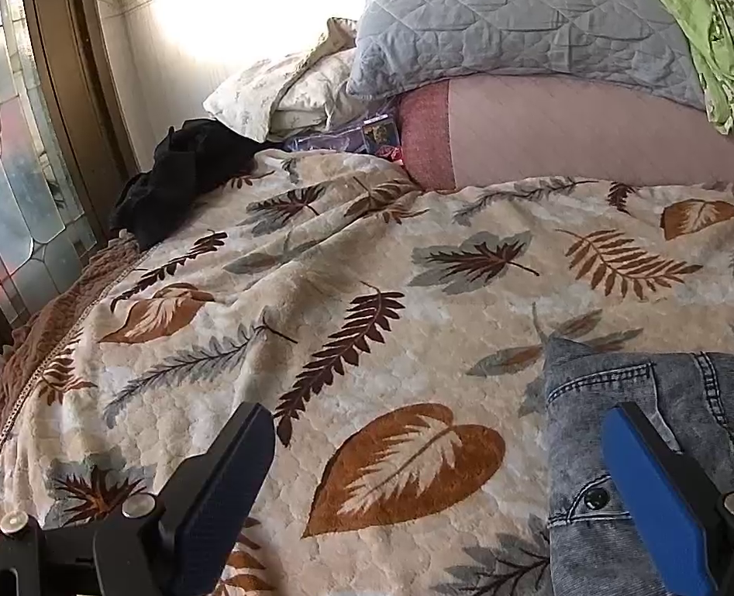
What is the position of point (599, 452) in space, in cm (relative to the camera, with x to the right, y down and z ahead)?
(14.3, 9.9, 26.3)

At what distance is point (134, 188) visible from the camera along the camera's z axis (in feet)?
2.616

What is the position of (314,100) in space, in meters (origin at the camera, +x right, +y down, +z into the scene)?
(-0.101, -0.345, 0.788)

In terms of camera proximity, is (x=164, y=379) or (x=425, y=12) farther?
(x=425, y=12)

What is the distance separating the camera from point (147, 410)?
43.7cm

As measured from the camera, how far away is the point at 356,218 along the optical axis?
67.9 centimetres

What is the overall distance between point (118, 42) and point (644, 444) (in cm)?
147.6

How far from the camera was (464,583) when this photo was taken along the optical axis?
25.3 centimetres

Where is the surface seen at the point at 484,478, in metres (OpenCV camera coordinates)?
(0.080, 0.128, 0.311)

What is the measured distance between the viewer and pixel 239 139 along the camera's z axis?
859 mm

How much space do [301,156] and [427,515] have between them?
2.256 feet

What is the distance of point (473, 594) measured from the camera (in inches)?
9.71

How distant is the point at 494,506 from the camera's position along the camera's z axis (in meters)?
0.289

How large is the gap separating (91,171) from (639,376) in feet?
4.344

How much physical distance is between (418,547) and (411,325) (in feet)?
0.813

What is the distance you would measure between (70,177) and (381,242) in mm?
947

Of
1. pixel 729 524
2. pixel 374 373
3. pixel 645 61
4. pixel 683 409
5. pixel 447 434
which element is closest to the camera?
pixel 729 524

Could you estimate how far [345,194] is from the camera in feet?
2.425

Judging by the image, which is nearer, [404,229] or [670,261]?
[670,261]

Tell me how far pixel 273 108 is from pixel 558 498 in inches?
30.57

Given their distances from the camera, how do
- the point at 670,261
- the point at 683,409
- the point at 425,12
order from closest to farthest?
the point at 683,409
the point at 670,261
the point at 425,12

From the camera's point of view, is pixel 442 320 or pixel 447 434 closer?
pixel 447 434

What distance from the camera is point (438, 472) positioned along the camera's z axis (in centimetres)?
32.4
